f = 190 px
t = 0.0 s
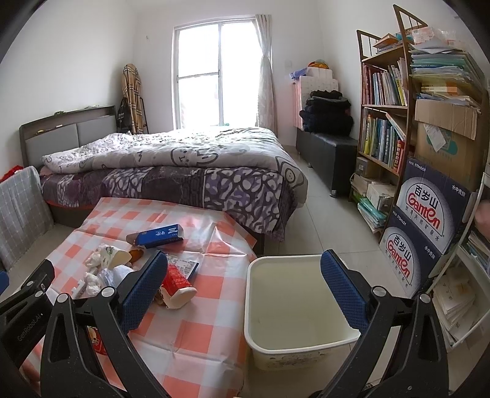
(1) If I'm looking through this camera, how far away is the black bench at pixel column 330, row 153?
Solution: 117.0 cm
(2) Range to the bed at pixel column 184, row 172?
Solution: 68.8 cm
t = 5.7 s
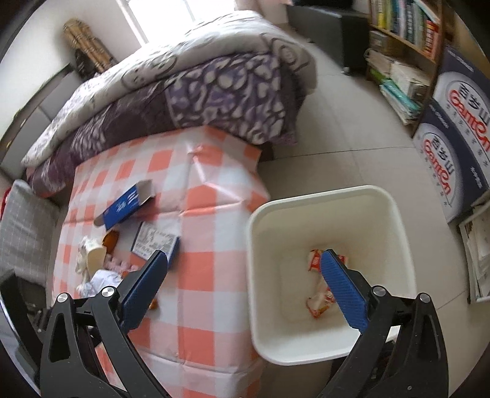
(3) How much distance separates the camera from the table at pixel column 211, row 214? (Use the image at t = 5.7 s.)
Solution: 28.0 cm
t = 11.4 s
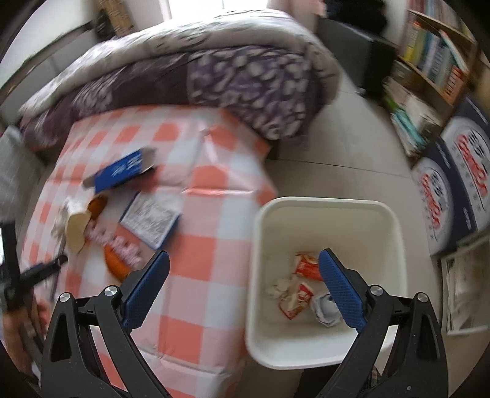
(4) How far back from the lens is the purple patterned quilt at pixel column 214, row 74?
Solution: 35.1 cm
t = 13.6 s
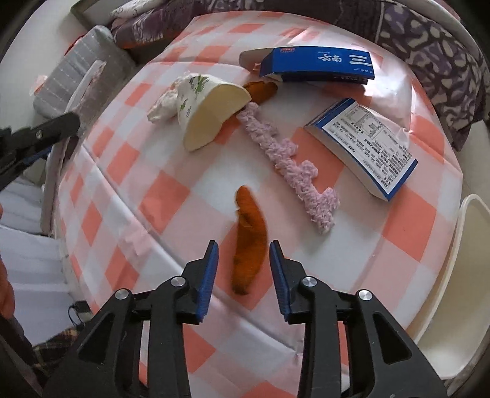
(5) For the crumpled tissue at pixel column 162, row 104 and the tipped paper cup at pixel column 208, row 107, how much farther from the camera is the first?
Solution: 4.6 cm
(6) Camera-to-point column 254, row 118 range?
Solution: 17.1 cm
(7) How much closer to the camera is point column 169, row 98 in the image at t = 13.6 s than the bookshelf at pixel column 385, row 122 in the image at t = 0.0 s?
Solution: 54.8 cm
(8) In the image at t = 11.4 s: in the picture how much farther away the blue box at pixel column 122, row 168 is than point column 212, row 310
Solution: 4.6 cm
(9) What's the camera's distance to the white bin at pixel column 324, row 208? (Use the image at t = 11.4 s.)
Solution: 25.2 cm
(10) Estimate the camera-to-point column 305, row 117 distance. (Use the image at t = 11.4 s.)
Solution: 39.9 cm
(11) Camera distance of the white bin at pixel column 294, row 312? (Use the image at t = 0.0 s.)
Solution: 42.1 cm
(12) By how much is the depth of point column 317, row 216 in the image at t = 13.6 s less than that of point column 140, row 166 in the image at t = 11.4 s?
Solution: 9.6 cm
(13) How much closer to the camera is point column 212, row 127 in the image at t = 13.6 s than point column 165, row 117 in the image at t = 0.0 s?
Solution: 232.5 cm
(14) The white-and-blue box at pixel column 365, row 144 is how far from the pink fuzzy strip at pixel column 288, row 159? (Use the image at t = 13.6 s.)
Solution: 7.1 cm
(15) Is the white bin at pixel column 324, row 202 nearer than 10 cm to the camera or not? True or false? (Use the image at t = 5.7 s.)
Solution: false
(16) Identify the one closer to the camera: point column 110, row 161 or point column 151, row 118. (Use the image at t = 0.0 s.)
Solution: point column 110, row 161
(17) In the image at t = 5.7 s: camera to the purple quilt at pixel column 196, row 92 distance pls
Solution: 37.5 cm
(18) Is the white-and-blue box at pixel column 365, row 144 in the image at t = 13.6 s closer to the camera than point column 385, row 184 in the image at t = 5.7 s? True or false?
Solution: true
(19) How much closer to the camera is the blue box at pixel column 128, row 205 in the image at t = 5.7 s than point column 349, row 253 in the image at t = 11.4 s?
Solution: 6.4 cm
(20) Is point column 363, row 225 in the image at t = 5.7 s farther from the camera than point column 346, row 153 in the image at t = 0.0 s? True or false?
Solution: false
